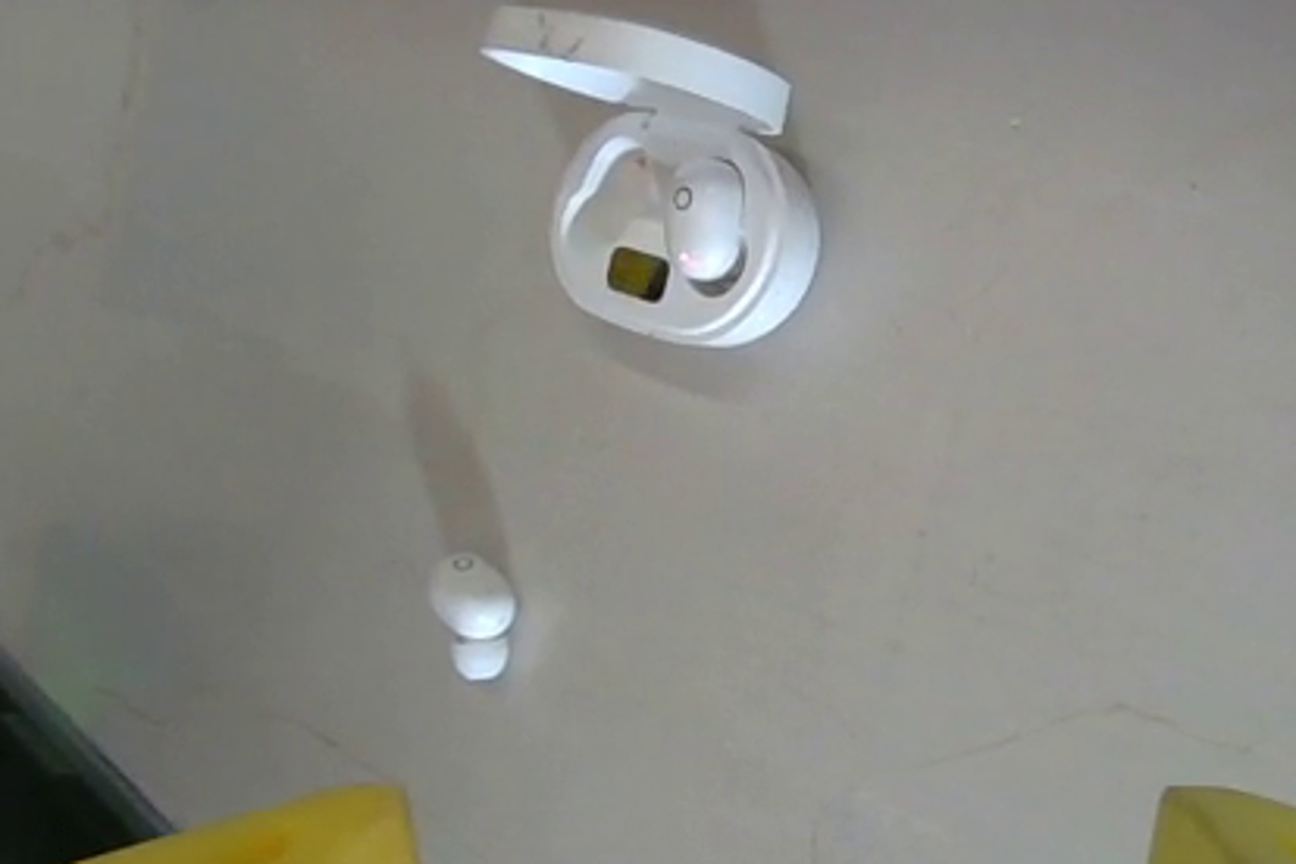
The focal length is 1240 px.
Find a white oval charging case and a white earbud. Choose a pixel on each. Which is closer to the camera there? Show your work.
White oval charging case: at (596, 51), depth ≈ 19.3 cm
White earbud: at (471, 596), depth ≈ 26.0 cm
Depths: 19.3 < 26.0
Answer: white oval charging case
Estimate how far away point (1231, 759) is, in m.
0.18
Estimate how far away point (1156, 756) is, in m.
0.18
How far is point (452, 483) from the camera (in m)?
0.28
